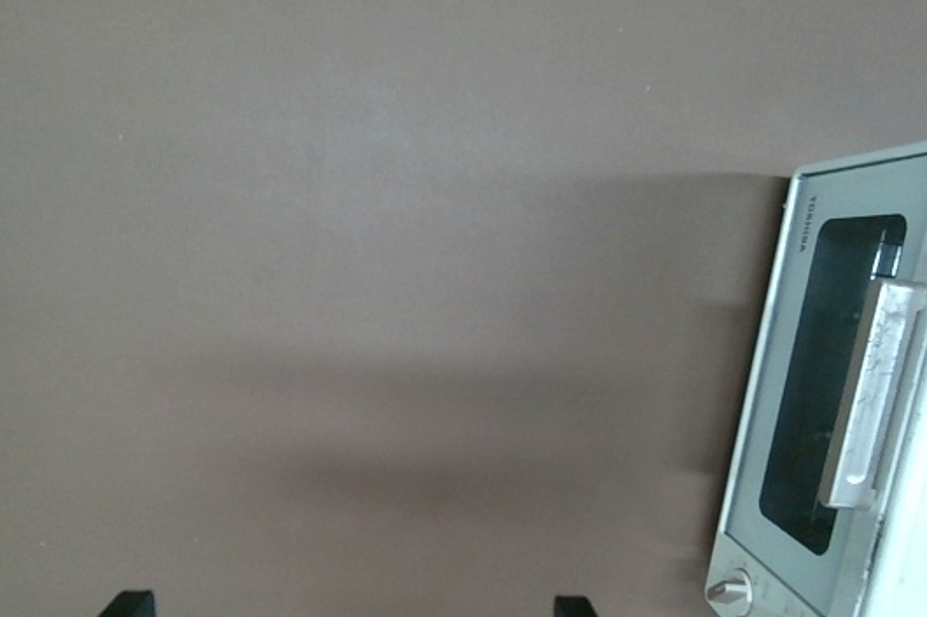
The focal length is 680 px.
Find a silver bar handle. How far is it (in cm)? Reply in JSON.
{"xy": [847, 486], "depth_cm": 39.3}
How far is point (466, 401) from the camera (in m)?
0.57
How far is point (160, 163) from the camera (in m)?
0.53
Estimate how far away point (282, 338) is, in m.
0.56
